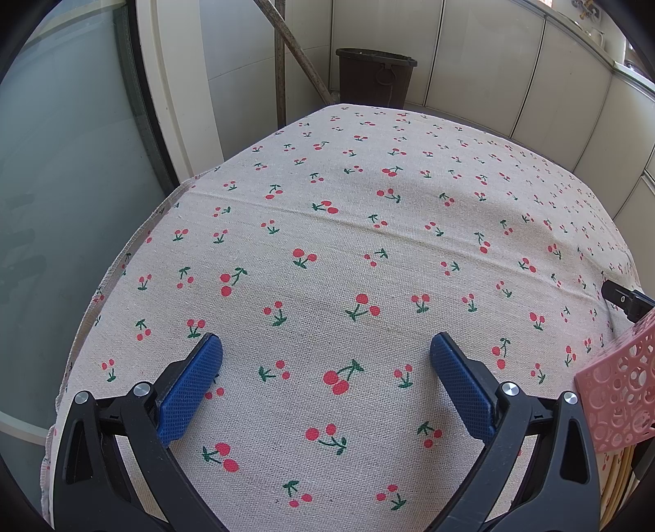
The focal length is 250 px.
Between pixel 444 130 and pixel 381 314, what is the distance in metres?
0.243

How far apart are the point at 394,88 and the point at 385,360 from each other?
2.433 ft

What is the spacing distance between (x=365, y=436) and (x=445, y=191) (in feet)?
0.537

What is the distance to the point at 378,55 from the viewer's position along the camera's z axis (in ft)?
1.574

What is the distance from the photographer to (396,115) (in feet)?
0.830

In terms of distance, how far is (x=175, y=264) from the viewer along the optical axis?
126mm

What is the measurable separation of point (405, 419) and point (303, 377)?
4.5 cm

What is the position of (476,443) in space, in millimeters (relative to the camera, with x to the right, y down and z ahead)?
(62, 72, 75)

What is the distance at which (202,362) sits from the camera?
0.278 feet

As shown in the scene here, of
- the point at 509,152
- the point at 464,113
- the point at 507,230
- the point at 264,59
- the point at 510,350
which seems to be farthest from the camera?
the point at 464,113

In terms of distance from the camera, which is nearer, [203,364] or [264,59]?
[203,364]

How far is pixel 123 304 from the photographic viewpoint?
11.0 cm

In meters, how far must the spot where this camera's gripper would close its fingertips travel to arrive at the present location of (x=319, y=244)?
0.050

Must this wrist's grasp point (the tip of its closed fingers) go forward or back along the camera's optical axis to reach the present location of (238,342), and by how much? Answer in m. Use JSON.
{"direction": "back", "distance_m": 0.026}

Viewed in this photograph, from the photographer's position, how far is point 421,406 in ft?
0.292

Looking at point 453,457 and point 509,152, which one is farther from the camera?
point 509,152

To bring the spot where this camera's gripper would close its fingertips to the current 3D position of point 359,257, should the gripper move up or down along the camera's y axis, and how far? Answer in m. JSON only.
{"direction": "up", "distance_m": 0.042}

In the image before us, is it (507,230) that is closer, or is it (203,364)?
(203,364)

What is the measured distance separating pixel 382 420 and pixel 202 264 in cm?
11.6

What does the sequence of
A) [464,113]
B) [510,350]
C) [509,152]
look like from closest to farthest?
[510,350], [509,152], [464,113]

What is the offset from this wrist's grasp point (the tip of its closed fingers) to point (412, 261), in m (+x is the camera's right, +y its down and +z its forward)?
(0.045, -0.041, 0.000)

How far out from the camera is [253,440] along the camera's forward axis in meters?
0.081

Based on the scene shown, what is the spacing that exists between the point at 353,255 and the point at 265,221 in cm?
5.6

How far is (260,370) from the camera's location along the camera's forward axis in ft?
0.321

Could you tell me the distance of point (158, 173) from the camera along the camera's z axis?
17.8 centimetres

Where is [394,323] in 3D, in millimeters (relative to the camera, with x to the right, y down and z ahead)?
(30, 23, 111)

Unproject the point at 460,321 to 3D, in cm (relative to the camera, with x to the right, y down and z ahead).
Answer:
(6.5, 2.4, 11.2)
